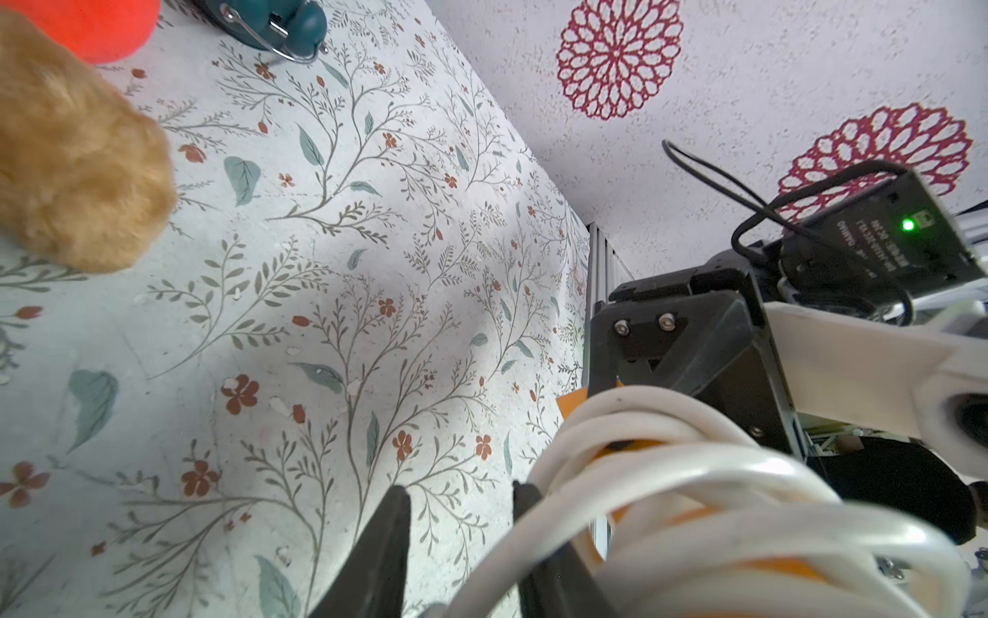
What distance along the pointing axis separates the jaws from the brown plush toy? Answer in metres. roughly 0.059 m
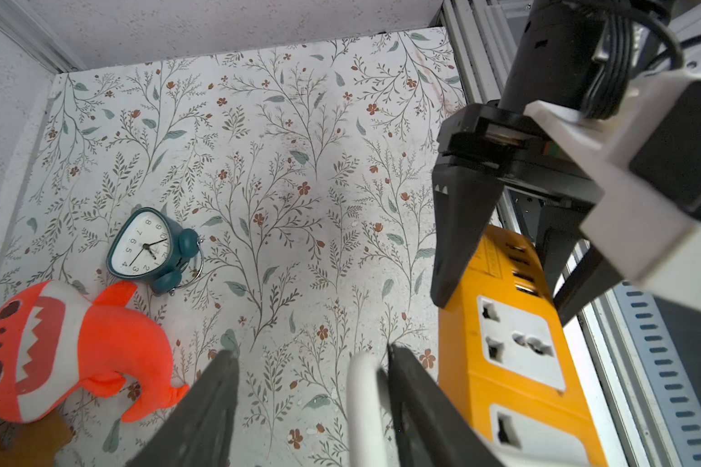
What distance along the pointing axis separates the jaws from the orange shark toy? Answer in metres. roughly 0.149 m
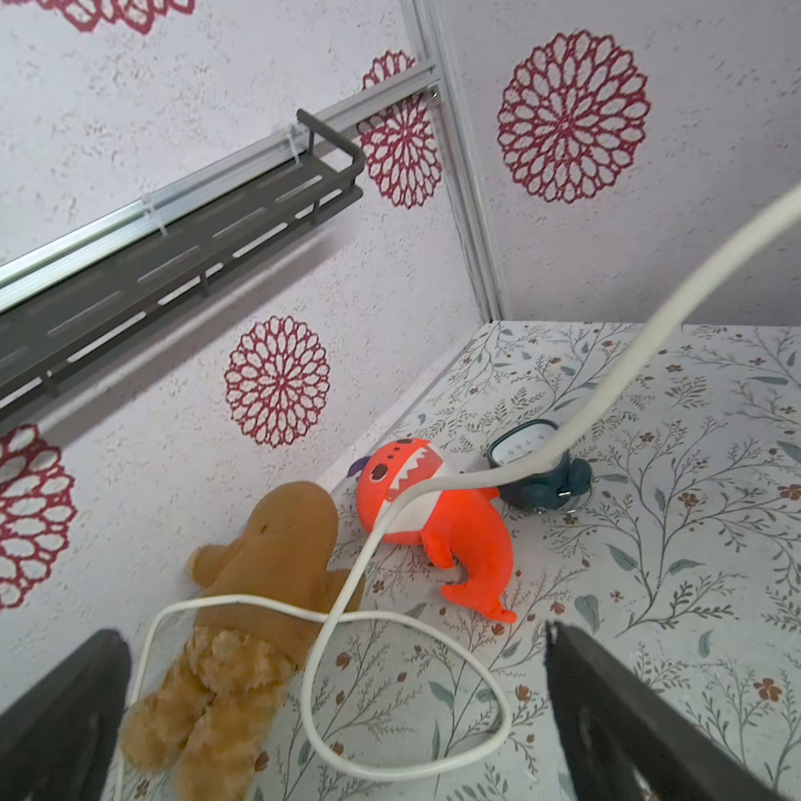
What distance along the pointing axis separates the jaws from the orange shark toy at (450, 521)? Answer in metres. roughly 0.287 m
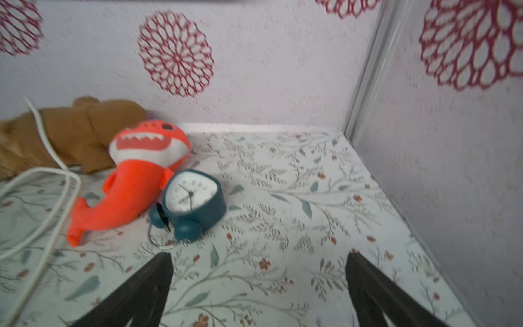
What distance along the pointing axis separates the jaws from the clock? Answer in metres. roughly 0.145 m
